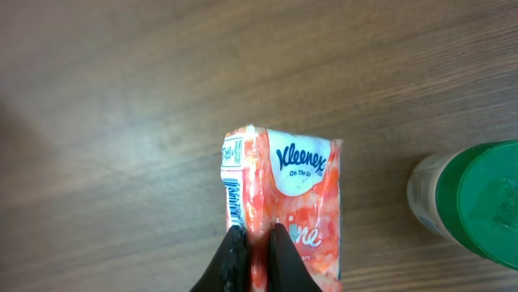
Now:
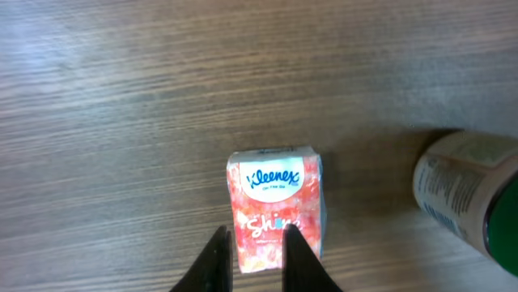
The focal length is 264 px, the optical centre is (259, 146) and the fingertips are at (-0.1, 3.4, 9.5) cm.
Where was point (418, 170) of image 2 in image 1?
[407, 188]
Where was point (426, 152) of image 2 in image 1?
[412, 173]
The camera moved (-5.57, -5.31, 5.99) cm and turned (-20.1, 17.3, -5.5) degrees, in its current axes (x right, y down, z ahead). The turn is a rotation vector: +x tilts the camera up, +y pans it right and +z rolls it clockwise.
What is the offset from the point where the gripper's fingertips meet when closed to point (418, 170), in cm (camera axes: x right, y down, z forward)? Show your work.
Same point in image 1: (407, 188)
Lens distortion: small
Corrected for the turn = (407, 188) rotated by (20.1, -17.3, 5.5) degrees = (315, 103)
Shift in x = 315 - 418 = -103 px
Pixels from centre = 315 - 259 = 56 px
Depth = (focal length * move right - pixels from centre * move ahead) / shift = (264 * (-5.57) - 56 * 5.99) / (-103) = (-1470.48 - 335.44) / (-103) = -1805.92 / (-103) = 17.5 cm
Right of the camera = (x - centre x) * depth / focal length = (418 - 259) * 17.5 / 264 = 10.5 cm
Down from the camera = (y - centre y) * depth / focal length = (170 - 146) * 17.5 / 264 = 1.6 cm
Offset = (right, down, depth) - fingertips = (10.5, 1.6, 17.5) - (-0.1, 3.4, 9.5) = (10.6, -1.8, 8.0) cm
Between the fingers? no
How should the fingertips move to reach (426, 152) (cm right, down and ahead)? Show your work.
Same point in image 1: (412, 173)
Lens distortion: small
Corrected for the turn = (412, 173) rotated by (20.1, -17.3, 5.5) degrees = (322, 90)
Shift in x = 322 - 426 = -104 px
Pixels from centre = 322 - 259 = 63 px
Depth = (focal length * move right - pixels from centre * move ahead) / shift = (264 * (-5.57) - 63 * 5.99) / (-104) = (-1470.48 - 377.37) / (-104) = -1847.85 / (-104) = 17.8 cm
Right of the camera = (x - centre x) * depth / focal length = (426 - 259) * 17.8 / 264 = 11.3 cm
Down from the camera = (y - centre y) * depth / focal length = (152 - 146) * 17.8 / 264 = 0.4 cm
Offset = (right, down, depth) - fingertips = (11.3, 0.4, 17.8) - (-0.1, 3.4, 9.5) = (11.4, -3.0, 8.3) cm
Between the fingers? no
